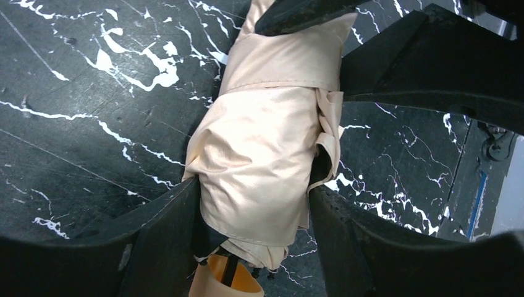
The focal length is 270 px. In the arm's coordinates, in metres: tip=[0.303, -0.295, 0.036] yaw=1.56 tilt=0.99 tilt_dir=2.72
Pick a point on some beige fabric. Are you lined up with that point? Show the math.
Beige fabric: pixel (272, 117)
Where the gripper would land, going straight down: (253, 182)
Gap right in the image ≈ -0.011 m, ignoring height (the point only appears right of the landing spot because of the viewpoint)
Gap up in the image ≈ 0.032 m
Image right, in the arm's axes = (cos(yaw), sin(yaw)) = (cos(1.56), sin(1.56)) = (0.011, 1.000)
Image up, in the arm's axes = (-sin(yaw), cos(yaw)) = (-1.000, 0.011)
Move = gap right × image right + gap up × image up = -0.011 × (0.011, 1.000) + 0.032 × (-1.000, 0.011) = (-0.032, -0.011) m
Target = tip + move = (0.303, -0.295) + (-0.032, -0.011) = (0.271, -0.306) m
Distance to move = √((-0.032)² + (-0.011)²) = 0.034 m
Lined up (within 0.02 m)? 0.034 ≥ 0.02, so no
